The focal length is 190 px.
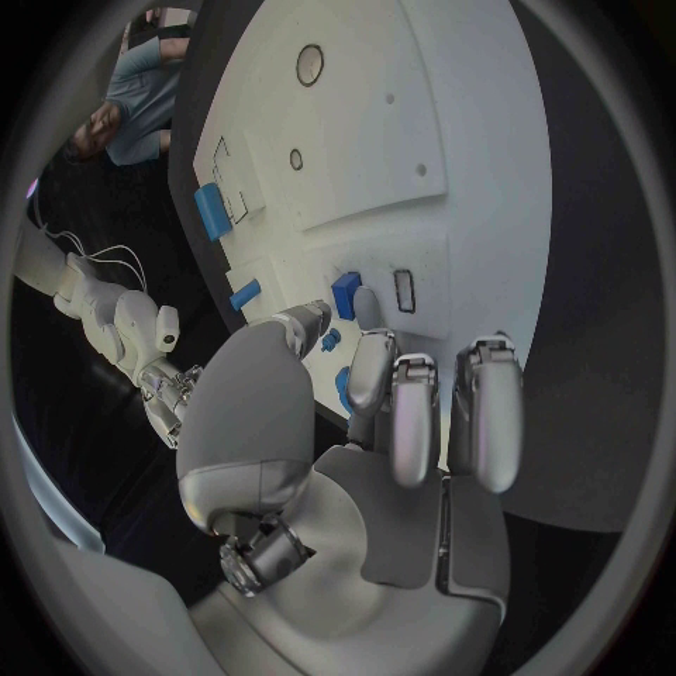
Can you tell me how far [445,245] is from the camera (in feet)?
0.285

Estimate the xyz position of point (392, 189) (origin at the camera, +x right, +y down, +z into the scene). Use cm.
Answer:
(2.6, -6.2, 8.6)

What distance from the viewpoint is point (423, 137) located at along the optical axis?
0.214 ft

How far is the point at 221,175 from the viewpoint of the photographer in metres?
0.145

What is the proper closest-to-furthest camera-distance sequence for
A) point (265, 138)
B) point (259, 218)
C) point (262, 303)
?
1. point (265, 138)
2. point (259, 218)
3. point (262, 303)

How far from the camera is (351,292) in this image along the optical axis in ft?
0.400

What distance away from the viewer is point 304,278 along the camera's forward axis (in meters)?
0.167

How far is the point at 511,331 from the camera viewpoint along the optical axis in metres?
0.083

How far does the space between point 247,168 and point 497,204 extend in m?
0.187

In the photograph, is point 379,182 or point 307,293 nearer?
point 379,182

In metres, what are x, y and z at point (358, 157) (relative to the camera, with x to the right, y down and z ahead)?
(0.009, -0.080, 0.087)

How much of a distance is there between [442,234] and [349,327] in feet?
0.340

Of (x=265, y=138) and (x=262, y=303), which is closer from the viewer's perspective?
(x=265, y=138)

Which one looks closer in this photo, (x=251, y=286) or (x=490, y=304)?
(x=490, y=304)

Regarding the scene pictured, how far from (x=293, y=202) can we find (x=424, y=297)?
0.108 meters

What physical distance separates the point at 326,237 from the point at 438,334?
9.5cm

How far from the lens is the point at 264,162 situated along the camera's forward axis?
128 millimetres

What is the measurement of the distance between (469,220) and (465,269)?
21 millimetres

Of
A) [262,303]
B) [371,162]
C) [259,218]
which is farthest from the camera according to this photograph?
[262,303]

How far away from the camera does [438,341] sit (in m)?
0.120

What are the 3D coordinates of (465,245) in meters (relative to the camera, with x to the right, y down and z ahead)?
(0.064, -0.038, 0.082)

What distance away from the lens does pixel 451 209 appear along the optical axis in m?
0.078

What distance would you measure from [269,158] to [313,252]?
7.5 centimetres
